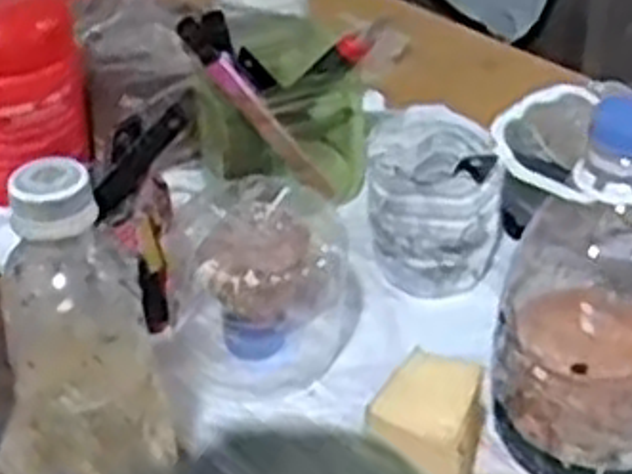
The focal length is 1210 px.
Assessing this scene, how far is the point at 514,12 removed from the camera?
1376 mm

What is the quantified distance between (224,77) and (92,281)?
216mm

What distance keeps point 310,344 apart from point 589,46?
0.936 m

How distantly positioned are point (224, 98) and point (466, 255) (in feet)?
0.519

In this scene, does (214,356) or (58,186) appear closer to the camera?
(58,186)

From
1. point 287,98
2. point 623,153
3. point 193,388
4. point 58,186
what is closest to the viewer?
point 58,186

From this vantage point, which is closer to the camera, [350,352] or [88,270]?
[88,270]

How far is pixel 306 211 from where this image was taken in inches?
24.53

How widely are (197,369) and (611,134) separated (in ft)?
0.828

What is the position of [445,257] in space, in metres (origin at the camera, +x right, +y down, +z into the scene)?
(0.068, 0.010, 0.634)

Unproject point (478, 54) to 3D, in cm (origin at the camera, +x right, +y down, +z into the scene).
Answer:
(12.2, -13.7, 90.6)

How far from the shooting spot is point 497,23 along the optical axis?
4.582 feet

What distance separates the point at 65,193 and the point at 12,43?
23.3 centimetres

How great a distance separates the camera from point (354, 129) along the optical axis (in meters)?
0.715

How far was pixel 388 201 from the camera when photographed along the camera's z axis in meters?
0.623

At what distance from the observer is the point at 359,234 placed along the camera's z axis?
678mm

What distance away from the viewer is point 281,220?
0.611m

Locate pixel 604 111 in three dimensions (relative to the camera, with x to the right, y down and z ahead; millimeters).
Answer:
(111, -48, 466)

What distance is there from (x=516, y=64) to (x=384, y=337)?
0.319 metres

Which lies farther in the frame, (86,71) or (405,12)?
(405,12)

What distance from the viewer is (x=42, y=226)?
0.436 m

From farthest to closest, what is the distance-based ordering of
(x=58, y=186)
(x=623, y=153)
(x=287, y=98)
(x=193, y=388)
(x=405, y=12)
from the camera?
(x=405, y=12), (x=287, y=98), (x=193, y=388), (x=623, y=153), (x=58, y=186)

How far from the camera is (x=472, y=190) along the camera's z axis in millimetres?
617
